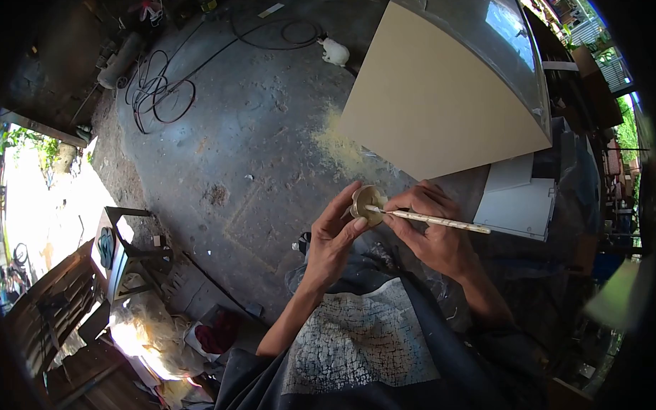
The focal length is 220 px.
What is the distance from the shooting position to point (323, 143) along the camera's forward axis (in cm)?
140.5

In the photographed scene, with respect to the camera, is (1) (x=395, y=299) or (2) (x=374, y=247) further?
(2) (x=374, y=247)

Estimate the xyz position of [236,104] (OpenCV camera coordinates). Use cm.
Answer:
(-65.0, -72.4, 135.1)

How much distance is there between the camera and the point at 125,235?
139.1cm

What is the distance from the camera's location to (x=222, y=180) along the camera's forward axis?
4.356 feet

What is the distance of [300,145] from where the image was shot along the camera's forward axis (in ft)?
4.518

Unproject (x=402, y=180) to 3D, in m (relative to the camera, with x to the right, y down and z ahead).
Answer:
(0.508, -0.165, 1.419)

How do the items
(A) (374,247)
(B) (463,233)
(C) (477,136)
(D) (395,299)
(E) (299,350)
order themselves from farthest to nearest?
(C) (477,136) > (A) (374,247) > (D) (395,299) > (E) (299,350) > (B) (463,233)

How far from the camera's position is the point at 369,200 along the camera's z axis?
0.317 metres

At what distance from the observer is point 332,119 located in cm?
141.9

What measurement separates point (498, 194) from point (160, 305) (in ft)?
9.031

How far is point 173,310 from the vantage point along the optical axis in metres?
1.212

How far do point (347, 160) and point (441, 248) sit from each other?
1.251 metres

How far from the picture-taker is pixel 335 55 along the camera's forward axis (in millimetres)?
1373

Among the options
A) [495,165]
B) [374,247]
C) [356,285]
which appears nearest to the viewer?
[356,285]

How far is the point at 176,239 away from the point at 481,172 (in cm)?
253.1

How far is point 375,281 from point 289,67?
1.632 metres

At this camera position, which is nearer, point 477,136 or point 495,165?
point 495,165

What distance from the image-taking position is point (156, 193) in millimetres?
1273

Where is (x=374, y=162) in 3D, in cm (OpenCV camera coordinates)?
(30.9, -28.6, 142.9)

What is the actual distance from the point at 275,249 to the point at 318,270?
1.083 metres

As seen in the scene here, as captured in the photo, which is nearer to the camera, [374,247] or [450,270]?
[450,270]

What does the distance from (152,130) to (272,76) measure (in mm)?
1082
